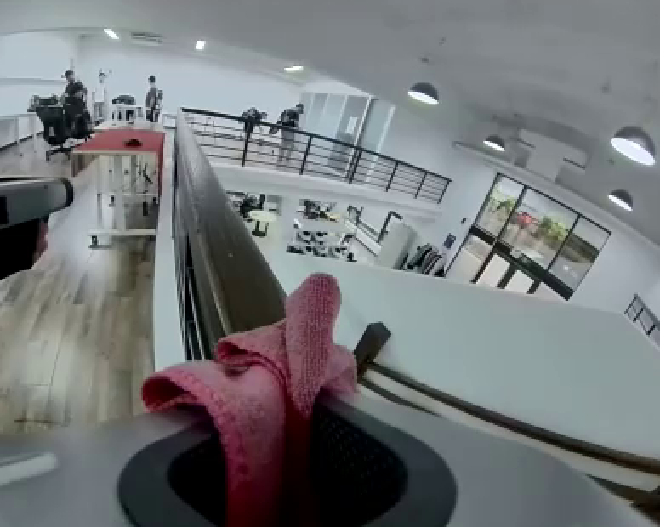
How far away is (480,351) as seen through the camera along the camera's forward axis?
4.063ft

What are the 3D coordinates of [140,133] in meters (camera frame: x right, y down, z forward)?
(-1.624, -1.162, 1.740)

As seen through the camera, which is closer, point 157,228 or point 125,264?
point 125,264

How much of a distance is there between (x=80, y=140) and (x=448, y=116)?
7389mm

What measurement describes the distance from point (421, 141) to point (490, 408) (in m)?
5.975

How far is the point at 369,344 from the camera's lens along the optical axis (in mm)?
1789

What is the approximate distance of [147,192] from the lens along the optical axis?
1409 mm

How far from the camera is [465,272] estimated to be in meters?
6.768

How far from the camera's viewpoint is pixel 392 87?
4.388m

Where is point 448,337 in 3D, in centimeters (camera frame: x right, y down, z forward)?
(69.0, 42.3, 140.8)

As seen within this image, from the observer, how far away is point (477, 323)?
4.174 ft

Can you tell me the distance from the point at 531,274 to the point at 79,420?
7462 mm

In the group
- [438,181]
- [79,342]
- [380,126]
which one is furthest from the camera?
[438,181]

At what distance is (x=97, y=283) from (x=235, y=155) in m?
3.678

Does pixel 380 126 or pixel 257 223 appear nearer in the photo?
pixel 380 126

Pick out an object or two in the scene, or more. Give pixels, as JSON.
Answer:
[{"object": "cloth", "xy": [264, 385]}, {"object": "handrail", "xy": [223, 249]}]

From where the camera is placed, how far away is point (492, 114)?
4.650m

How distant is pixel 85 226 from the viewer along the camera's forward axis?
1536mm
